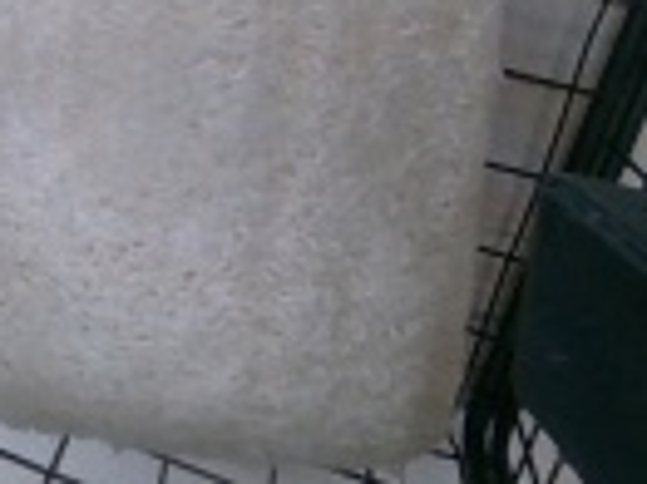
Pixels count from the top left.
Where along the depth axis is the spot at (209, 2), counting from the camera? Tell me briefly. 98 mm.
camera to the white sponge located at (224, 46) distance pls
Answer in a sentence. The white sponge located at (224, 46) sits about 99 mm away.
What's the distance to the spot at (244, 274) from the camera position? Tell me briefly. Depth: 104 mm.
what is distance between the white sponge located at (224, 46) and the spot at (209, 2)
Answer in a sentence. My estimate is 4 mm.
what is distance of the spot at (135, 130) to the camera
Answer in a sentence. The camera is 100 mm from the spot at (135, 130).
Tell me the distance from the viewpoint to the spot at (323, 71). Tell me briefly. 101 mm.
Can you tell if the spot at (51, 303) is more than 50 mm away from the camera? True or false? True
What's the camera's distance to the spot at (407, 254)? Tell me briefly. 109 mm, roughly.
